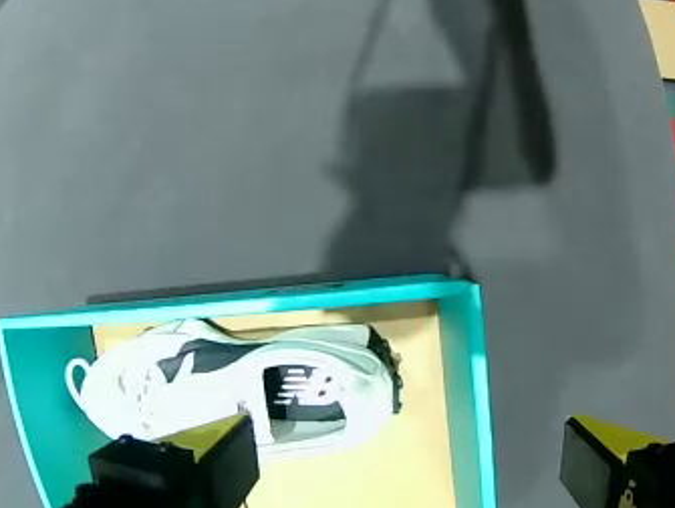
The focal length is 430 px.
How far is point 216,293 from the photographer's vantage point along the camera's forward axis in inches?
15.28

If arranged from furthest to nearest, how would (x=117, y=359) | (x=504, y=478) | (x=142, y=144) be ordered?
(x=142, y=144)
(x=504, y=478)
(x=117, y=359)

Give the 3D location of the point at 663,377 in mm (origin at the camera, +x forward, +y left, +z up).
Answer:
(340, -338, -133)

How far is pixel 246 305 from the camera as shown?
0.791ft

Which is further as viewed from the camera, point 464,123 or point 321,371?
point 464,123

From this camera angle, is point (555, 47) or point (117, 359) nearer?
point (117, 359)

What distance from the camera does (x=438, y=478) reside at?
0.357m

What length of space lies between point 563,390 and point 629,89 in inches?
12.83

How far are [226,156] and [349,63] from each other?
0.474 ft

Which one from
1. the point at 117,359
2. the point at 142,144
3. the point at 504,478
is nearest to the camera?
the point at 117,359

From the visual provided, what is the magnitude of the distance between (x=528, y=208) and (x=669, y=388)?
259 mm

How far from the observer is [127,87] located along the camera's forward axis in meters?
0.407

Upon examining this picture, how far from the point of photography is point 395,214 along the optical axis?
373 millimetres

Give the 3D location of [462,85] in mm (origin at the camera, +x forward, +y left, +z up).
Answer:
(369, -112, 161)

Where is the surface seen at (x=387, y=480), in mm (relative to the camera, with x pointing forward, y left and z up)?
(361, -39, -213)

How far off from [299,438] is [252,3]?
41.5 centimetres

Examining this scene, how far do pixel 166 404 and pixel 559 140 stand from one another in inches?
16.33

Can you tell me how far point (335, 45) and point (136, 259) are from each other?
0.934 feet

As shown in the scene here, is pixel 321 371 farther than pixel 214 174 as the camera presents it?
No

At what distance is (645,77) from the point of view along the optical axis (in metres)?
0.348

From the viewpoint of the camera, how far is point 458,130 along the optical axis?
369mm

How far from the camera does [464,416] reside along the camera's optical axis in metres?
0.270

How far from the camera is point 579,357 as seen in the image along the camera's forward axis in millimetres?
352
